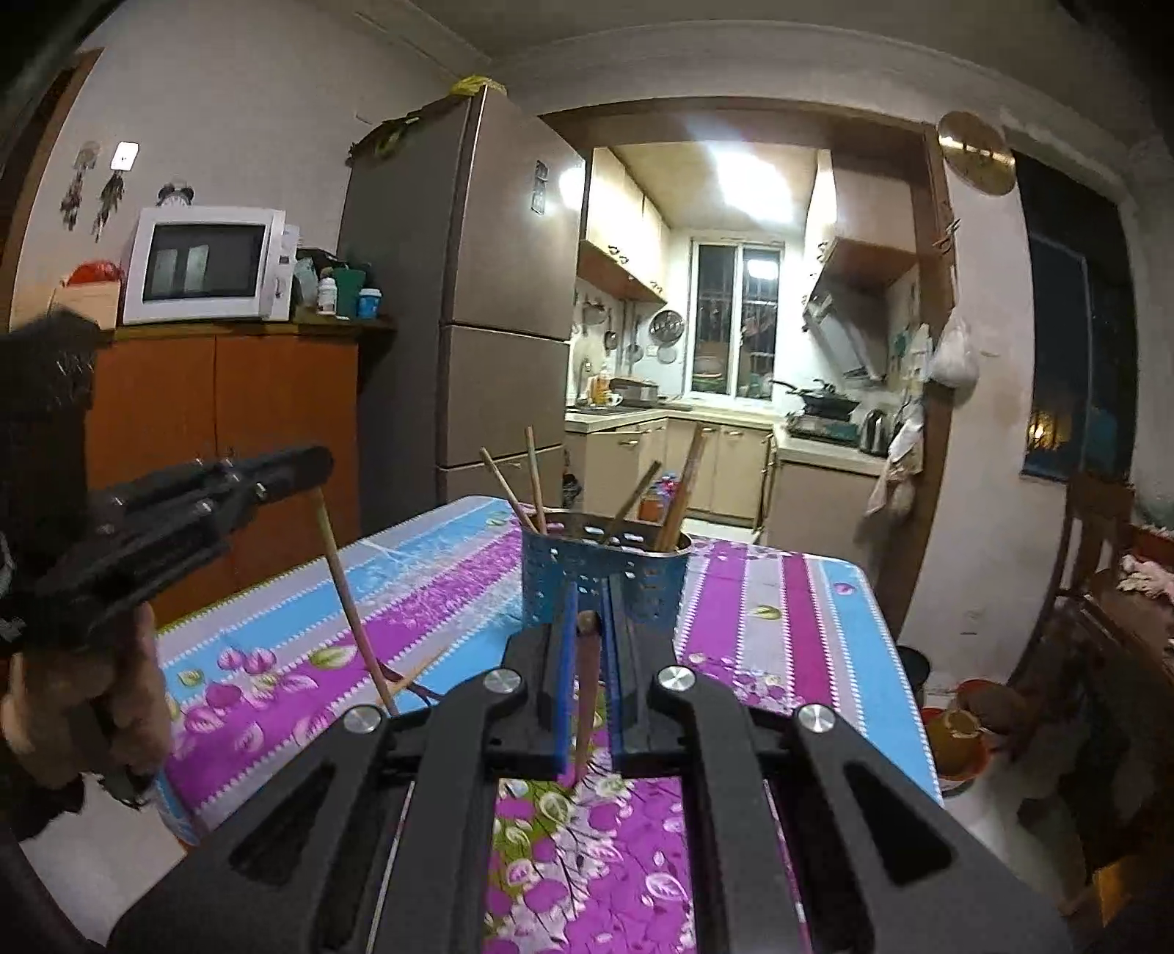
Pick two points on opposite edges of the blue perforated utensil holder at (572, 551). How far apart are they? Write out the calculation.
Actual size ≈ 14.3 cm
Edges: (522, 567), (686, 568)
Size in pixels = sqrt((686 - 522)^2 + (568 - 567)^2) = 164 px
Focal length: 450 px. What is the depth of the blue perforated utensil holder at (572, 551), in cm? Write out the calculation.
Depth = focal length * actual size / size in pixels = 450 * 14.3 / 164 = 39.2 cm
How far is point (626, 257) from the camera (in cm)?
241.8
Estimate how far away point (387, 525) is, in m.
1.194
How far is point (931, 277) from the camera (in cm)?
112.8
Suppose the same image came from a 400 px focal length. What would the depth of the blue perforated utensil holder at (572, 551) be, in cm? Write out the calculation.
Depth = focal length * actual size / size in pixels = 400 * 14.3 / 164 = 34.9 cm
